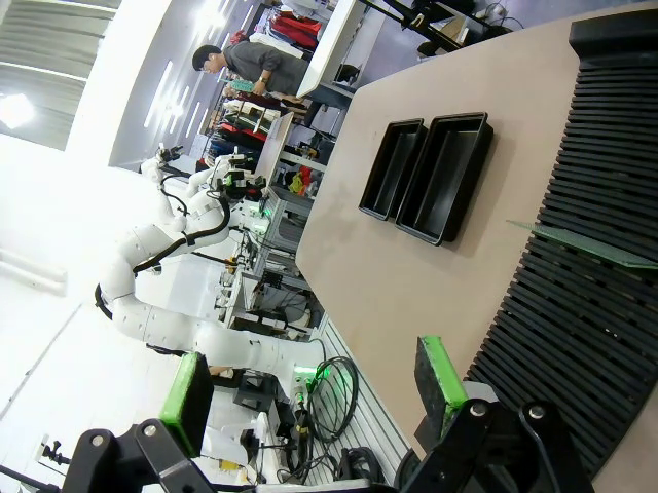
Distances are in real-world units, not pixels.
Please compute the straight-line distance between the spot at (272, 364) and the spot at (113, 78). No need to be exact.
The vector from the spot at (272, 364) to the spot at (113, 78) has a length of 3.9 m.
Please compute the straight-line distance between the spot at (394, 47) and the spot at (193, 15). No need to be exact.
The vector from the spot at (394, 47) to the spot at (193, 15) has a length of 2.9 m.
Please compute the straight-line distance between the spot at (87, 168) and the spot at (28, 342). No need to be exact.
The vector from the spot at (87, 168) to the spot at (28, 342) has a length of 2.0 m.
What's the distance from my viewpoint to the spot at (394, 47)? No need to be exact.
The distance from the camera to the spot at (394, 47) is 3.5 m.
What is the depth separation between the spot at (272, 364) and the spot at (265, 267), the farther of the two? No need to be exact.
Seen from the camera, the spot at (265, 267) lies further off than the spot at (272, 364) by about 1.8 m.
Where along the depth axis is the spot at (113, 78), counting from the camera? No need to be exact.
The range from the camera to the spot at (113, 78) is 3.3 m.
